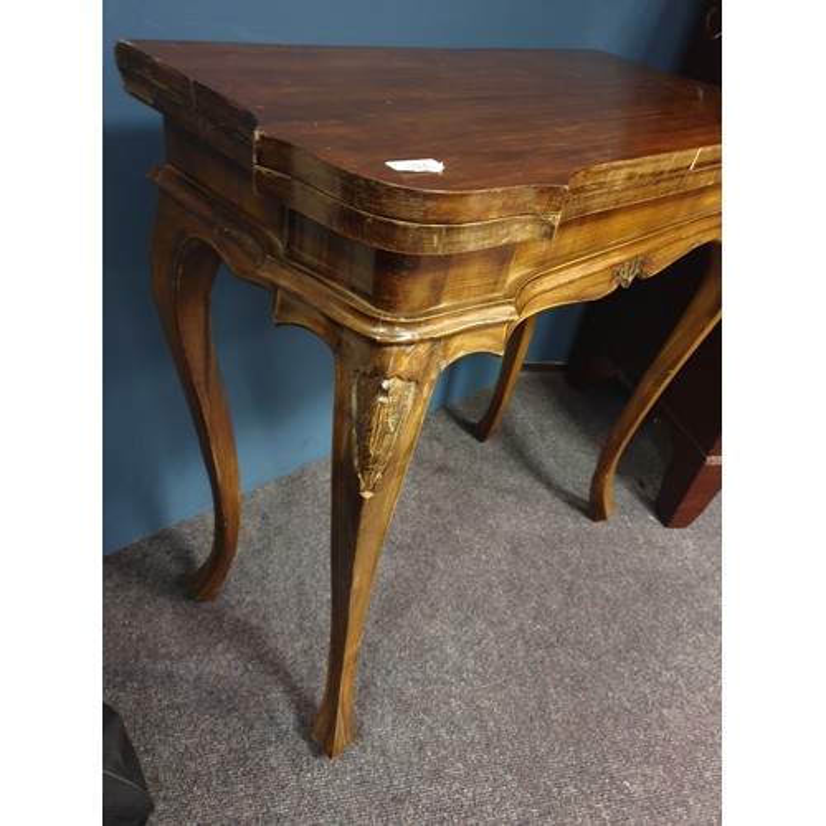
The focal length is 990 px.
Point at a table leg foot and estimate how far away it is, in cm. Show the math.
Pixel: (365, 503)
Endpoints: (329, 754), (389, 347)
Apparent size = √((389 − 329)² + (754 − 347)²) = 411 px
True size ≈ 48.9 cm
Depth = focal length × true size ÷ apparent size = 990 × 48.9 ÷ 411 = 117.8 cm
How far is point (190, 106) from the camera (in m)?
1.157
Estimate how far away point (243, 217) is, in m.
1.210
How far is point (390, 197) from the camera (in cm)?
99.7
